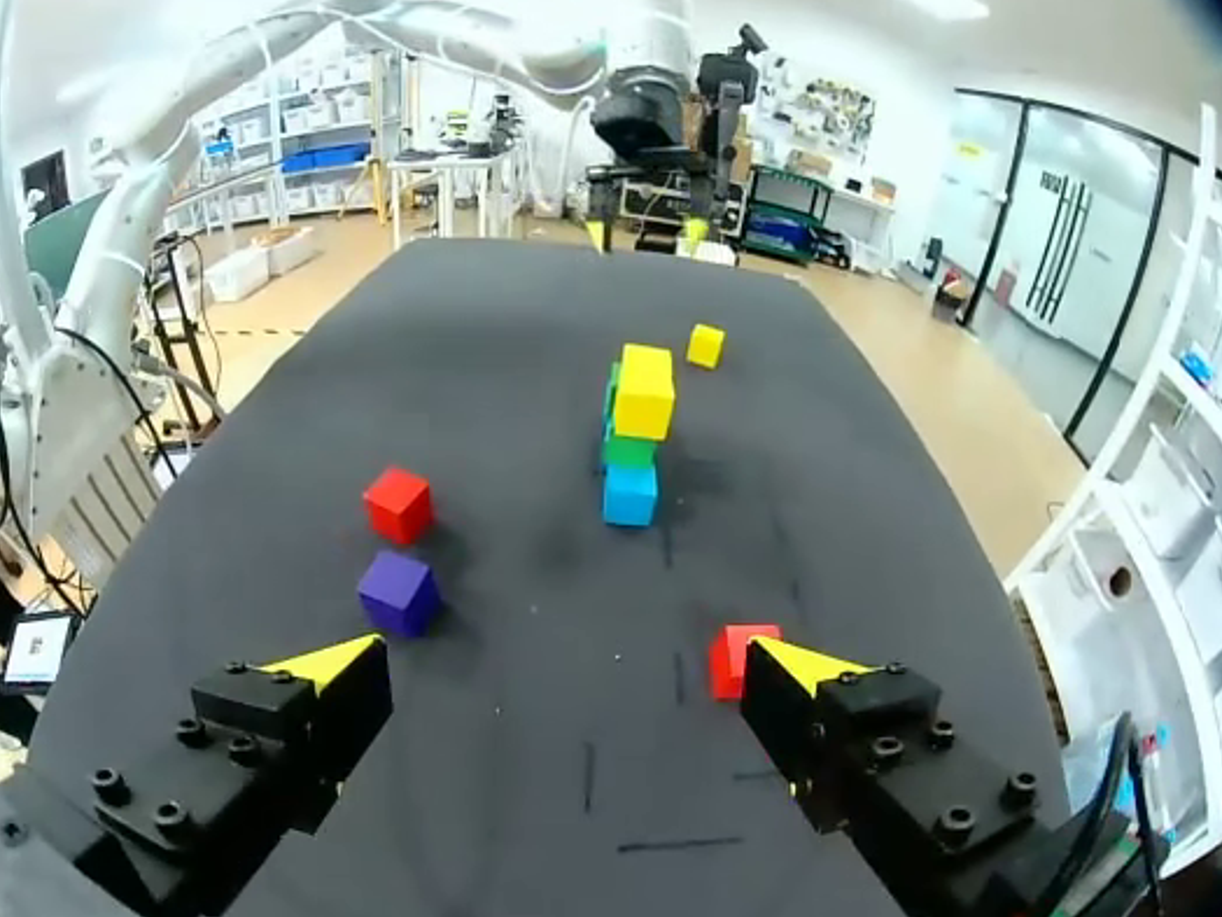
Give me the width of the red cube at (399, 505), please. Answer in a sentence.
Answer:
The breadth of the red cube at (399, 505) is about 4.0 cm.
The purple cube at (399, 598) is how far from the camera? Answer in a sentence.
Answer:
Measured from the camera, the purple cube at (399, 598) is 22.4 cm away.
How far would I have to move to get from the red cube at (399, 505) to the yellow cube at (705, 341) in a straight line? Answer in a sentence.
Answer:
The red cube at (399, 505) and the yellow cube at (705, 341) are 33.8 cm apart.
